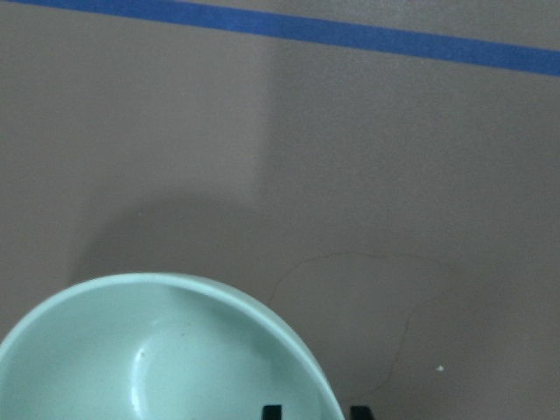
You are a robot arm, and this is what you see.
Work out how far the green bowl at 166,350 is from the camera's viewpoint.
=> Somewhere near 7.3 inches.
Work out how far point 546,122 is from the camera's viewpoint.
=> Somewhere near 6.6 inches.
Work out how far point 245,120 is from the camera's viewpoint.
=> Somewhere near 7.2 inches.
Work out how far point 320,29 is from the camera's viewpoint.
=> Somewhere near 6.9 inches.
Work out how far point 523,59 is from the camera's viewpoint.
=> Somewhere near 6.6 inches.
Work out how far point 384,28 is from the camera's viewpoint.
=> Somewhere near 6.8 inches.
